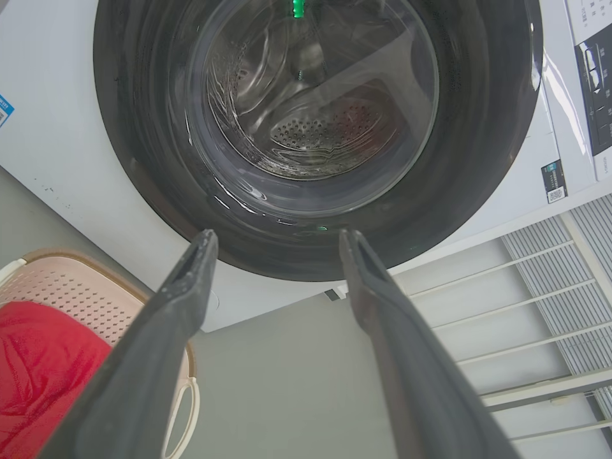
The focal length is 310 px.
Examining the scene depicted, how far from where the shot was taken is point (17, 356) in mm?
382

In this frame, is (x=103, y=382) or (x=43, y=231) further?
(x=43, y=231)

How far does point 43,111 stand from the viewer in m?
0.411

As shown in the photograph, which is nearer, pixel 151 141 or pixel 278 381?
pixel 151 141

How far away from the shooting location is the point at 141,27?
0.319m

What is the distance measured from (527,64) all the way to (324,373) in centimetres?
110.5

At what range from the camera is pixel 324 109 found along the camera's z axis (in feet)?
1.447

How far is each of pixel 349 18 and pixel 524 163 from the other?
0.306 metres

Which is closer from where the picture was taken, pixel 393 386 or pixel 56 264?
pixel 393 386

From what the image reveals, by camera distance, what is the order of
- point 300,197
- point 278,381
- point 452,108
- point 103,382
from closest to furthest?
point 103,382 → point 452,108 → point 300,197 → point 278,381

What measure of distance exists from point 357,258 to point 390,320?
0.024 metres

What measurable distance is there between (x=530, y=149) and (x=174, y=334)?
50.3 cm

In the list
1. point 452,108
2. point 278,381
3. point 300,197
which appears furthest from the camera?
point 278,381

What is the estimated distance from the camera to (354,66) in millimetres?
396

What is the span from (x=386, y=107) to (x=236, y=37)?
0.214m

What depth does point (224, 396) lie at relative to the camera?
28.46 inches

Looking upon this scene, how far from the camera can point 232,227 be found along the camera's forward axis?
18.67 inches

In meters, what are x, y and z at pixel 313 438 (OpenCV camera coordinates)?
(0.021, 0.628, 0.942)

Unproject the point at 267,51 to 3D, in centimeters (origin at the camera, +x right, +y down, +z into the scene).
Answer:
(-5.1, -23.4, 39.8)

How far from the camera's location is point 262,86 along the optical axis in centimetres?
42.6

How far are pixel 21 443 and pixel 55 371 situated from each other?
91 millimetres

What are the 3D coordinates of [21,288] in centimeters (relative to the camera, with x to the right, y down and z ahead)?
(-41.3, 8.7, 41.6)

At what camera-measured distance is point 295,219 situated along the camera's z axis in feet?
1.589
